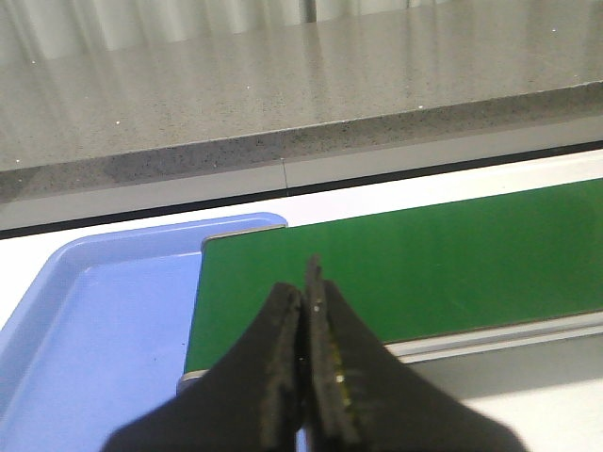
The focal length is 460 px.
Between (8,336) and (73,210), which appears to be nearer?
(8,336)

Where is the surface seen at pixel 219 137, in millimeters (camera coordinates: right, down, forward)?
(-103, -83, 572)

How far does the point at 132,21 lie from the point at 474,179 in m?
0.86

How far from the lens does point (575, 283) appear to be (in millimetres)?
325

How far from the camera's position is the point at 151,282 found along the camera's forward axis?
49.7cm

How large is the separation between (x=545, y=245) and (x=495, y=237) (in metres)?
0.04

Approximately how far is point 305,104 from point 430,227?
300 mm

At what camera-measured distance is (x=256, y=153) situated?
0.58 m

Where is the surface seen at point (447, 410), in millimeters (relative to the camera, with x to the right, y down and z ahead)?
(21, 29, 66)

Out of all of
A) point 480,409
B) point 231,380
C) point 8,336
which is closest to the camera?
point 231,380

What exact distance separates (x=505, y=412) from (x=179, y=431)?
12.94 inches

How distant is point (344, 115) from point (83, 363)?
0.39 metres

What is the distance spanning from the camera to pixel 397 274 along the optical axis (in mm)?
360

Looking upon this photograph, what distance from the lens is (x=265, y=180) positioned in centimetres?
60.5

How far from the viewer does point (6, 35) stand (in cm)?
105.7

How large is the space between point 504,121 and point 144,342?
48.0 centimetres

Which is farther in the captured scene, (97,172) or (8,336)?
(97,172)

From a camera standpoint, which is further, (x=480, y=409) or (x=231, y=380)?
(x=480, y=409)

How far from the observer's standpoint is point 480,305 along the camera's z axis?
32.1 centimetres

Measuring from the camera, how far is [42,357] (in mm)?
422

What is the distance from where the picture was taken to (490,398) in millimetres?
335

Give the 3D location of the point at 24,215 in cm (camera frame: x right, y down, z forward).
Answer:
(-36.2, 1.3, 60.9)

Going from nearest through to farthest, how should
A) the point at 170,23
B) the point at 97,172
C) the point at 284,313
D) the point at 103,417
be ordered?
the point at 284,313 < the point at 103,417 < the point at 97,172 < the point at 170,23
